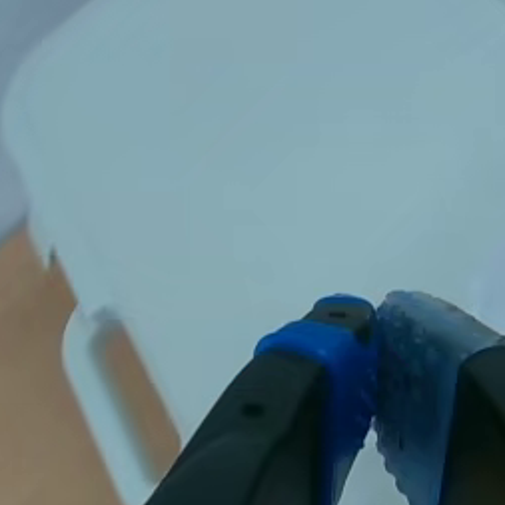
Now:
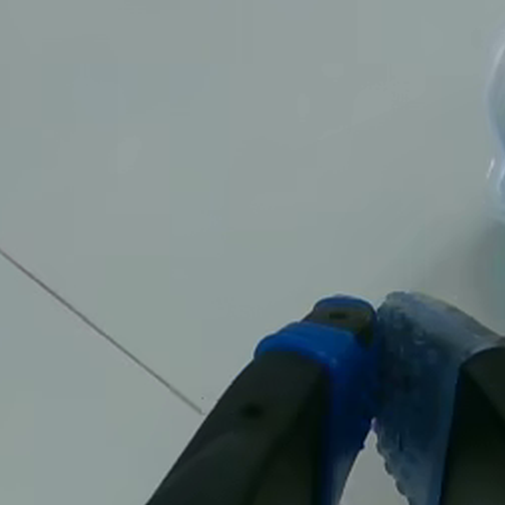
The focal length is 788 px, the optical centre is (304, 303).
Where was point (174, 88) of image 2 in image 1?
out of view
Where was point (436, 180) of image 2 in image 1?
out of view
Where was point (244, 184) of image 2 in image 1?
out of view
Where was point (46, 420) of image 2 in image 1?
[439, 71]
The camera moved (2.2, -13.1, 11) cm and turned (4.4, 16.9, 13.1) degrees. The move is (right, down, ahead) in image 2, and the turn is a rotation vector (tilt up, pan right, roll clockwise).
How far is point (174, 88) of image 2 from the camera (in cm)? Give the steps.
Match in image 1: out of view, so can't triangulate
Estimated depth ≈ 35.2 cm
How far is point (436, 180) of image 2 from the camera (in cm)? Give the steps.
Match in image 1: out of view, so can't triangulate
Estimated depth ≈ 30.6 cm
